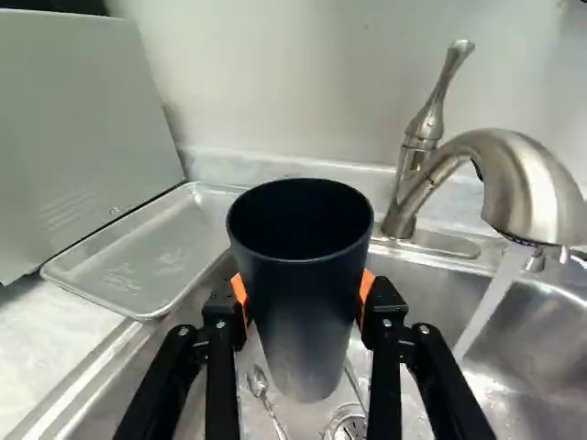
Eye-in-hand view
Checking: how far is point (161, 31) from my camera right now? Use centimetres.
Roughly 41.1 centimetres.
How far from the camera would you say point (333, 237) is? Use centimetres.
Roughly 16.7 centimetres.
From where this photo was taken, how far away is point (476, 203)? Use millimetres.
Roughly 385 millimetres.
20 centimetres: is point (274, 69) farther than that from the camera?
Yes.
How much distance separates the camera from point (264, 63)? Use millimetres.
Roughly 391 millimetres.
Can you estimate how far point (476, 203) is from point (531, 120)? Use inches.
Roughly 5.6 inches.
